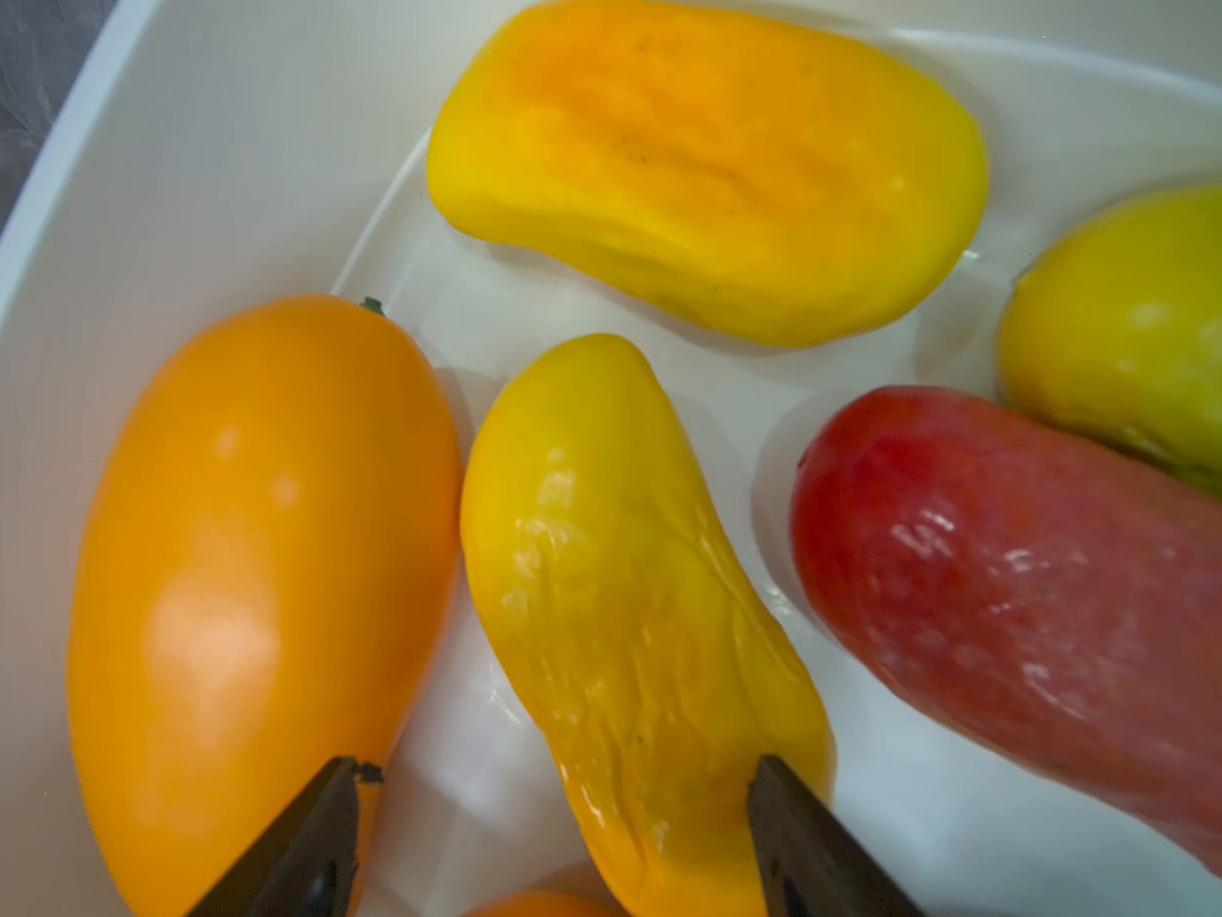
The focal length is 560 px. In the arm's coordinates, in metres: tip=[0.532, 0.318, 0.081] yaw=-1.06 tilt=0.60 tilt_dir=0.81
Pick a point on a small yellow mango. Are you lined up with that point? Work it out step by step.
Small yellow mango: pixel (637, 637)
Where the gripper would land if lowered straight down: (568, 760)
Offset right in the image ~ 0.014 m
Offset up in the image ~ 0.022 m
Image right, in the arm's axes = (cos(yaw), sin(yaw)) = (cos(-1.06), sin(-1.06)) = (0.489, -0.872)
Image up, in the arm's axes = (-sin(yaw), cos(yaw)) = (0.872, 0.489)
Move = offset right * image right + offset up * image up = 0.014 * (0.489, -0.872) + 0.022 * (0.872, 0.489) = (0.026, -0.001) m
New position = tip + move = (0.532, 0.318) + (0.026, -0.001) = (0.558, 0.317) m
Length of the move = sqrt(0.026**2 + (-0.001)**2) = 0.026 m
Lined up (within 0.02 m)? 0.026 >= 0.02, so no
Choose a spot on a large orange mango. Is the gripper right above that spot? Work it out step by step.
Large orange mango: pixel (257, 587)
Where the gripper would land if lowered straight down: (568, 760)
Offset right in the image ~ -0.060 m
Offset up in the image ~ 0.029 m
Image right, in the arm's axes = (cos(yaw), sin(yaw)) = (cos(-1.06), sin(-1.06)) = (0.489, -0.872)
Image up, in the arm's axes = (-sin(yaw), cos(yaw)) = (0.872, 0.489)
Move = offset right * image right + offset up * image up = -0.060 * (0.489, -0.872) + 0.029 * (0.872, 0.489) = (-0.004, 0.067) m
New position = tip + move = (0.532, 0.318) + (-0.004, 0.067) = (0.528, 0.385) m
Length of the move = sqrt((-0.004)**2 + 0.067**2) = 0.067 m
Lined up (within 0.02 m)? 0.067 >= 0.02, so no
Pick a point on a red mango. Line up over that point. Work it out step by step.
Red mango: pixel (1064, 631)
Where the gripper would land if lowered straight down: (568, 760)
Offset right in the image ~ 0.084 m
Offset up in the image ~ 0.025 m
Image right, in the arm's axes = (cos(yaw), sin(yaw)) = (cos(-1.06), sin(-1.06)) = (0.489, -0.872)
Image up, in the arm's axes = (-sin(yaw), cos(yaw)) = (0.872, 0.489)
Move = offset right * image right + offset up * image up = 0.084 * (0.489, -0.872) + 0.025 * (0.872, 0.489) = (0.063, -0.061) m
New position = tip + move = (0.532, 0.318) + (0.063, -0.061) = (0.595, 0.257) m
Length of the move = sqrt(0.063**2 + (-0.061)**2) = 0.088 m
Lined up already (within 0.02 m)? 0.088 >= 0.02, so no
